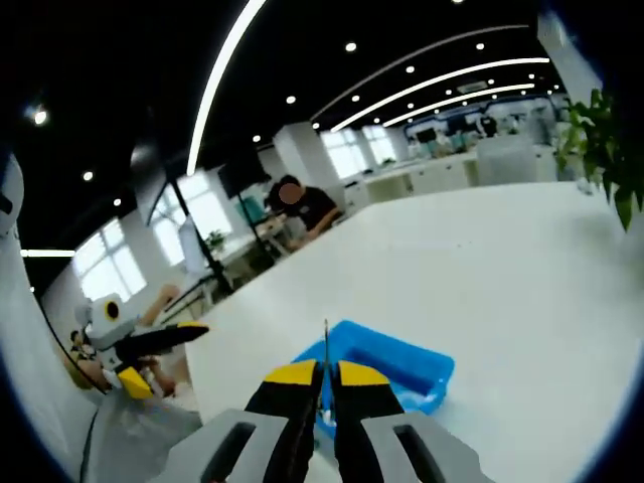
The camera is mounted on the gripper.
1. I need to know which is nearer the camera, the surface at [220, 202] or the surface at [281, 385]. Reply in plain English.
The surface at [281, 385] is closer to the camera.
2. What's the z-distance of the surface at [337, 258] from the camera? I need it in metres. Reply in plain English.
Depth: 0.668 m.
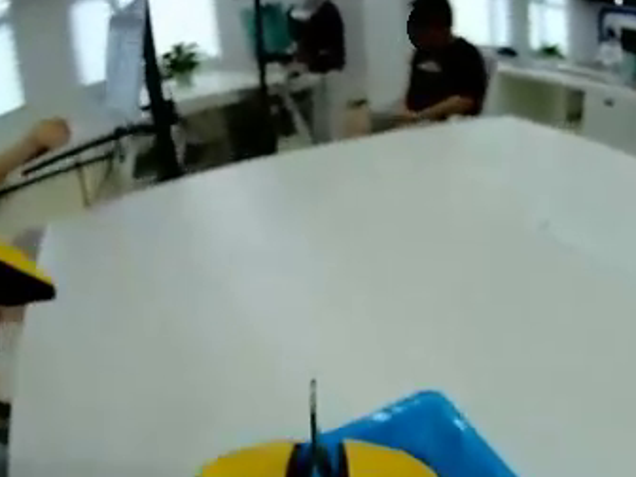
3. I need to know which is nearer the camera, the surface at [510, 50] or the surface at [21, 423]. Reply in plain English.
The surface at [21, 423] is closer to the camera.
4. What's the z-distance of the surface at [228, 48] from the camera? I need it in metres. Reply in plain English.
Depth: 3.553 m.
